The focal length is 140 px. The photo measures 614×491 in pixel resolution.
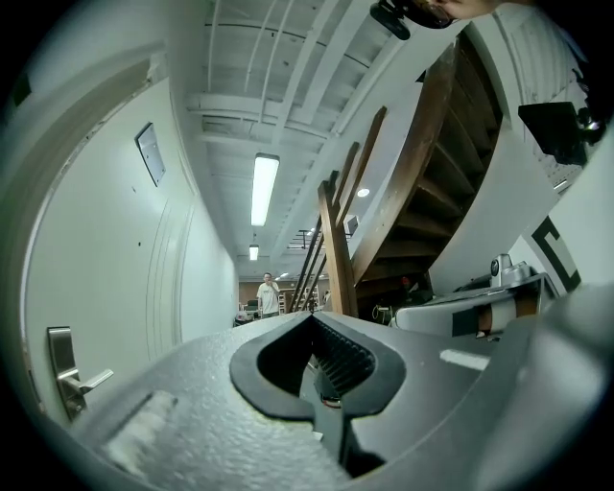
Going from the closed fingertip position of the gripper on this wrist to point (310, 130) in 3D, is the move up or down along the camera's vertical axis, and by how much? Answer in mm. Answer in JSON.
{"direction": "up", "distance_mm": 840}

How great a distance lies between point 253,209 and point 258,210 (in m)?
0.055

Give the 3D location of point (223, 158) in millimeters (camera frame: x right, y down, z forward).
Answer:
(-835, -848, 1201)

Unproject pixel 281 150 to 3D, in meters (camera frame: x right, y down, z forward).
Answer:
(-0.241, -0.887, 1.219)

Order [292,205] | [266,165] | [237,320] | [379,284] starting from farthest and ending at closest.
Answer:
[237,320]
[292,205]
[379,284]
[266,165]

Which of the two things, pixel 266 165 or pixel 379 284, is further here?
pixel 379 284

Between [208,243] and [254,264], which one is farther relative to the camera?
[254,264]

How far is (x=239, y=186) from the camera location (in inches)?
63.11

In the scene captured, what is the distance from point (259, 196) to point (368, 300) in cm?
151.3

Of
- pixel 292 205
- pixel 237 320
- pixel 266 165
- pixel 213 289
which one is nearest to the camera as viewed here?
pixel 266 165

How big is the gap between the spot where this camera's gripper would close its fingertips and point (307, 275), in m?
1.727

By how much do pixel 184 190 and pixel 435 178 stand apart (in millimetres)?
1782

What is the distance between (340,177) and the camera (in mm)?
1288

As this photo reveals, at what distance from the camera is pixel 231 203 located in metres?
1.900

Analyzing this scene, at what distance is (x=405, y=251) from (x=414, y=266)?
524 millimetres

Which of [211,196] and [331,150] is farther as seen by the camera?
[211,196]

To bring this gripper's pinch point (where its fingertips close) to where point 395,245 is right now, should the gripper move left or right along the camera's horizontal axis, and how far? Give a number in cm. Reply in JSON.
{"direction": "right", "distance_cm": 71.6}

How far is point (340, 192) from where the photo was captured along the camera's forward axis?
1216mm

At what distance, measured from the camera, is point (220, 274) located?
1.918 m

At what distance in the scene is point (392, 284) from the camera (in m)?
1.342

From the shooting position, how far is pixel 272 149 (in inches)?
36.37

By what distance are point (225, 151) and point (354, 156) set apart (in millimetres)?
1165

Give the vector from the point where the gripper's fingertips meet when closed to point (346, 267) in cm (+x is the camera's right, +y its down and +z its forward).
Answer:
(30.8, 13.3, 101.5)

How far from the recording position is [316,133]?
882 millimetres

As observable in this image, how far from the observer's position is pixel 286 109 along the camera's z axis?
67.5 cm

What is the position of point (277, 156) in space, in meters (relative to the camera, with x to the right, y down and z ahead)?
(-0.224, -0.663, 0.994)

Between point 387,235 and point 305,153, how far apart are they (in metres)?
1.073
